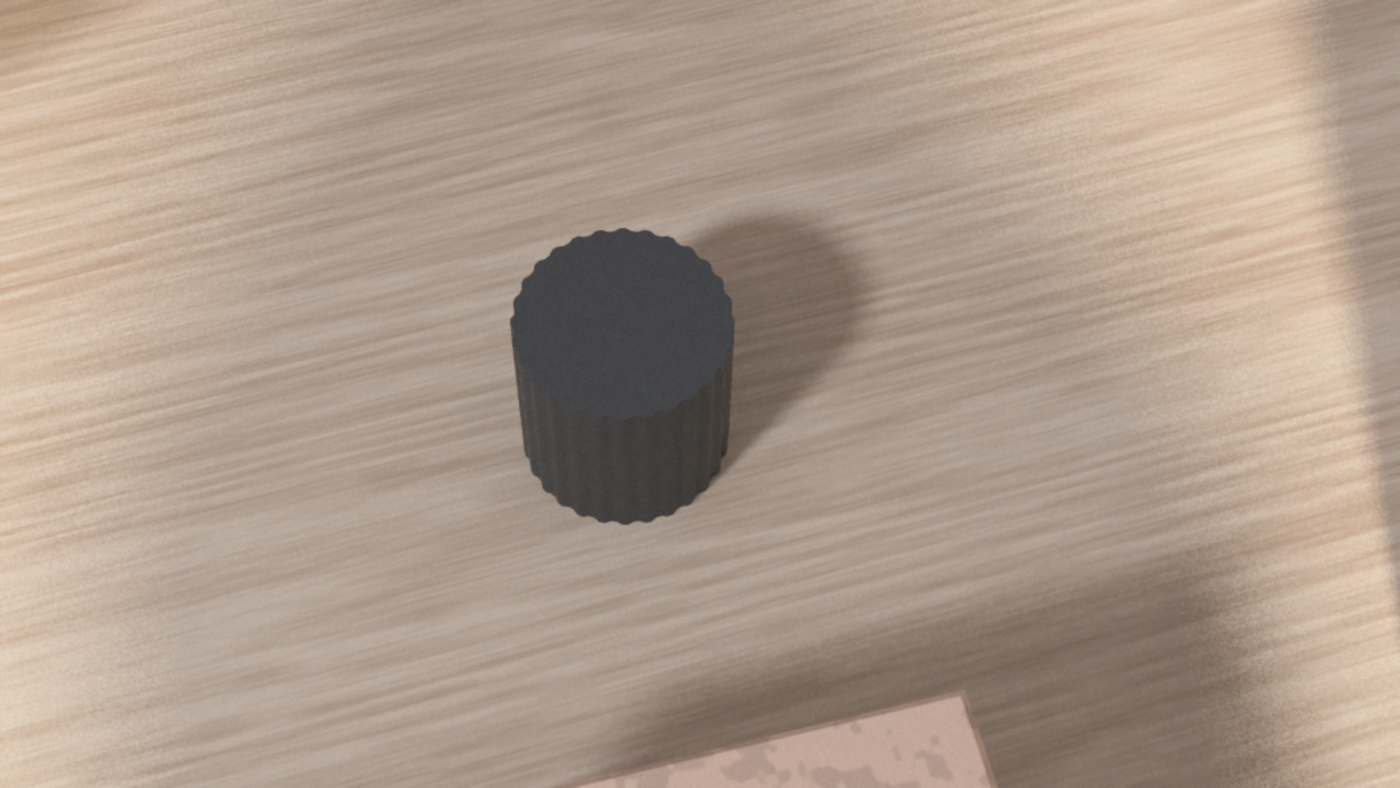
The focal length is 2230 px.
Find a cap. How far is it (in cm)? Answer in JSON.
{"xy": [623, 374], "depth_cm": 26.2}
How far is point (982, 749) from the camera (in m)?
0.209
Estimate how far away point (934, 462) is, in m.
0.289
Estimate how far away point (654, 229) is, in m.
0.306
